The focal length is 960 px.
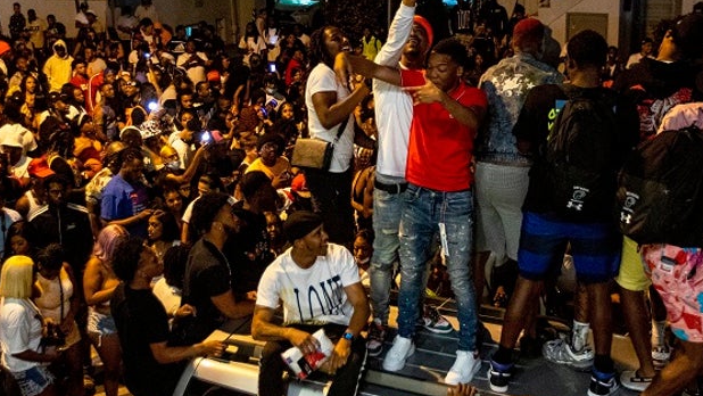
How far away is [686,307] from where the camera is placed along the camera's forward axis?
4496 millimetres

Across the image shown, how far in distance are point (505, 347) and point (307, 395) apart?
3.24ft

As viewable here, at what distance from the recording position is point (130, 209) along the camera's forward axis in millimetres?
8360

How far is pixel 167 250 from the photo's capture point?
6.83m

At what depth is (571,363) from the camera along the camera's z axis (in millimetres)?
4782

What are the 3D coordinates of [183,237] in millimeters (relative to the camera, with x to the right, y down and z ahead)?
(-1371, 320, 7796)

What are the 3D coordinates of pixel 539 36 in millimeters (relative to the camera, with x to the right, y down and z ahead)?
(1075, -922, 5520)

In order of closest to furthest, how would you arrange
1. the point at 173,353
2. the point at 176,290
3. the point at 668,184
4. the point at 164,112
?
the point at 668,184
the point at 173,353
the point at 176,290
the point at 164,112

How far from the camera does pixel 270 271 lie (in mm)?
5007

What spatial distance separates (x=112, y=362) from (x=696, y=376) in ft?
14.2

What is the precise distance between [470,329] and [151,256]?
1942mm

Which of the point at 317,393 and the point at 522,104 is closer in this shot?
the point at 317,393

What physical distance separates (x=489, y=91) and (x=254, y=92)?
33.0ft

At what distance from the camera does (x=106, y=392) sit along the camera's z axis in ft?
23.6

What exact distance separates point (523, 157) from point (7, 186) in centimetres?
514

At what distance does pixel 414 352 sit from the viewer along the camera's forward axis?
4.91 metres

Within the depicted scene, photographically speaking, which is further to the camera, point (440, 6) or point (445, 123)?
point (440, 6)

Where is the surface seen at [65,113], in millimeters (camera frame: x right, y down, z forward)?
(-3644, -1079, 12056)

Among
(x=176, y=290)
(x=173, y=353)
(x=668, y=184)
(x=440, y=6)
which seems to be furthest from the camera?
(x=440, y=6)

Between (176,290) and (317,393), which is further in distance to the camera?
(176,290)

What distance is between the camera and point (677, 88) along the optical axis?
20.7 ft

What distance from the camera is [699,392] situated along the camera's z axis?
4.44 meters

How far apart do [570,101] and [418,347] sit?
146 centimetres
